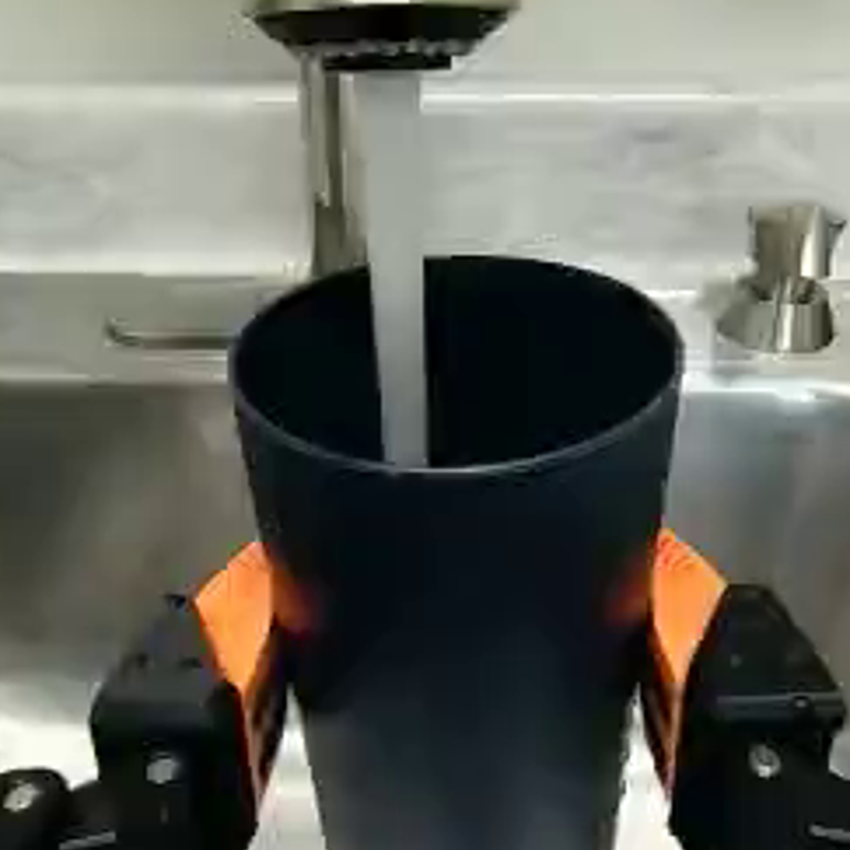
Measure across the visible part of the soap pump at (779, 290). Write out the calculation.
True size ~ 6.7 cm
Endpoints: (772, 353), (789, 203)
Size in the image = sqrt((789 - 772)**2 + (353 - 203)**2) = 151 px
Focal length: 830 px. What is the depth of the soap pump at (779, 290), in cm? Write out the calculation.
Distance = focal length * true size / size in the image = 830 * 6.7 / 151 = 36.8 cm
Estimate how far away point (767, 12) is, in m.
0.424
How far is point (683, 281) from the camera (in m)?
0.449
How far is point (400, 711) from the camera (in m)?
0.131
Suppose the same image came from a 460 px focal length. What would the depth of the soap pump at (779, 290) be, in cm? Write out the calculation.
Distance = focal length * true size / size in the image = 460 * 6.7 / 151 = 20.4 cm
